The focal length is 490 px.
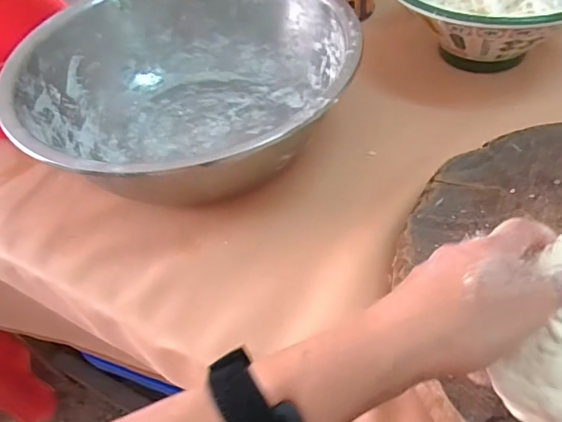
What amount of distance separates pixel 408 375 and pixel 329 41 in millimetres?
409

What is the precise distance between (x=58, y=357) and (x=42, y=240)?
27.20 inches

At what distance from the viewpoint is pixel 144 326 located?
16.04 inches

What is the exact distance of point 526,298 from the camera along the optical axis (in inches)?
9.14

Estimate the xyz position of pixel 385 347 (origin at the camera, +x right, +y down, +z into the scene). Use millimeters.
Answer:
(47, 61, 216)

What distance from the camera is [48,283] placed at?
18.34 inches

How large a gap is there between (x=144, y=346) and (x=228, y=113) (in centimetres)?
29.4

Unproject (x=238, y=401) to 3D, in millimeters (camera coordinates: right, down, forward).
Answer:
(-19, 85, 214)

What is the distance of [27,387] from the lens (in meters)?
1.137

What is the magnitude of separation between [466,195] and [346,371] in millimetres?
246

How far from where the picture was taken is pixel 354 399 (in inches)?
8.37

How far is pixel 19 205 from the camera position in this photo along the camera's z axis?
0.524 metres

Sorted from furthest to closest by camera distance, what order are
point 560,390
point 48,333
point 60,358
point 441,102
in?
point 60,358
point 48,333
point 441,102
point 560,390

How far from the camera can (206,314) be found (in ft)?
1.329

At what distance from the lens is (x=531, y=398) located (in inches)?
9.85

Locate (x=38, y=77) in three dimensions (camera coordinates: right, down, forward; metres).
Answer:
(-0.253, -0.138, 0.528)

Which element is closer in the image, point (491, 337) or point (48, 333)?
point (491, 337)

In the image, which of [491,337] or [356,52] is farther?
[356,52]

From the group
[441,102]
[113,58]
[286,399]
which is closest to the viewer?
[286,399]

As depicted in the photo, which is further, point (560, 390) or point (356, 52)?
point (356, 52)

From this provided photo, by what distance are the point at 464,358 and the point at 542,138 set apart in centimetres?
29.5

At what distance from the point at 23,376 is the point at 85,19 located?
0.892 meters

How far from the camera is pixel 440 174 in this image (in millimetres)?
427
